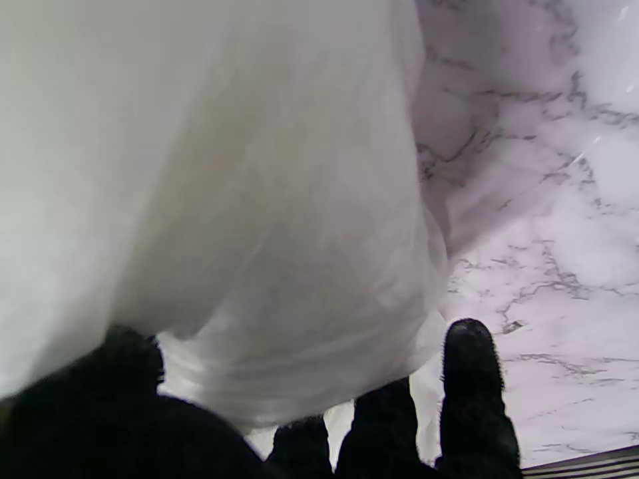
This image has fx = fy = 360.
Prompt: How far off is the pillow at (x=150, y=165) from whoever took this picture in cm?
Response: 9.1 cm

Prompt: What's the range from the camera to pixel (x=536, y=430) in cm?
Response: 33.0 cm

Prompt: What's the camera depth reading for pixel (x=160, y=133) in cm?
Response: 9.0 cm

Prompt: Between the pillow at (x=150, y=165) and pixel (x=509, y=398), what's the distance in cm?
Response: 30.8 cm

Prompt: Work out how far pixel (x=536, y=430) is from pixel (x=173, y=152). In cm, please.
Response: 38.6 cm

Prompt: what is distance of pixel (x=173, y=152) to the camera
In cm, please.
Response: 9.2 cm

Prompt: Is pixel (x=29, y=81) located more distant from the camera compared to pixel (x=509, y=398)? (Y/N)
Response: N

